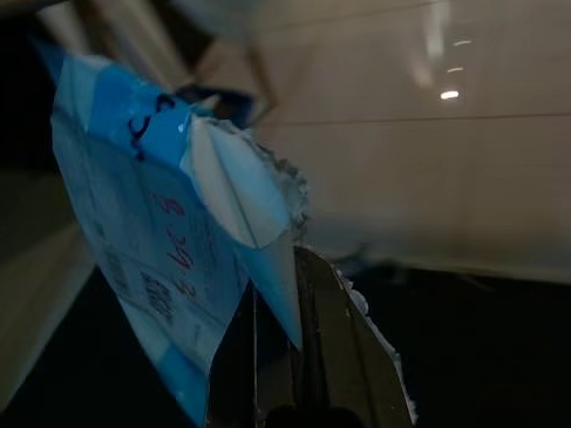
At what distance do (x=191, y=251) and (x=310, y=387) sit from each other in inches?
2.46

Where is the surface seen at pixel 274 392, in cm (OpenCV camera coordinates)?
(-0.2, 2.6, 7.2)

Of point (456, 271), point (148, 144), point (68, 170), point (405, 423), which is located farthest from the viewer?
point (456, 271)

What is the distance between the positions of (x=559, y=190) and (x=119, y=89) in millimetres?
1001

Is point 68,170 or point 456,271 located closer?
point 68,170

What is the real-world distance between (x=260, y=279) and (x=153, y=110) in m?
0.05

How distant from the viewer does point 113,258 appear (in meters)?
0.17

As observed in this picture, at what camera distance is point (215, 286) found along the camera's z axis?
0.425ft

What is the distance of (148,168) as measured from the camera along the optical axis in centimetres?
11.0

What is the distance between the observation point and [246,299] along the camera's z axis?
84 millimetres

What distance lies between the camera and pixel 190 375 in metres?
0.17

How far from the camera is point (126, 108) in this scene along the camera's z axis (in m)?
0.11

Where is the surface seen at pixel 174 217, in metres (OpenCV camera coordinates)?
(-0.028, 0.001, 0.118)

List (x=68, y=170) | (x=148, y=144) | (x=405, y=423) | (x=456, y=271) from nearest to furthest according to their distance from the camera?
1. (x=405, y=423)
2. (x=148, y=144)
3. (x=68, y=170)
4. (x=456, y=271)

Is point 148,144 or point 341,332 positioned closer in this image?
point 341,332

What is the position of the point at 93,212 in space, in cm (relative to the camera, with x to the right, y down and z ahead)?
(-6.5, 0.0, 15.8)

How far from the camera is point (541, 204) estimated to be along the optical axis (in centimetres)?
93.9

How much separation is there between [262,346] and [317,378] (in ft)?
0.04

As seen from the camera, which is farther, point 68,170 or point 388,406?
point 68,170

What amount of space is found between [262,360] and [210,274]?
0.05 meters

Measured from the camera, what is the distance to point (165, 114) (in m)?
0.10

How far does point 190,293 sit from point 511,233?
0.90 m

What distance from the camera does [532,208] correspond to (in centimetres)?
93.9
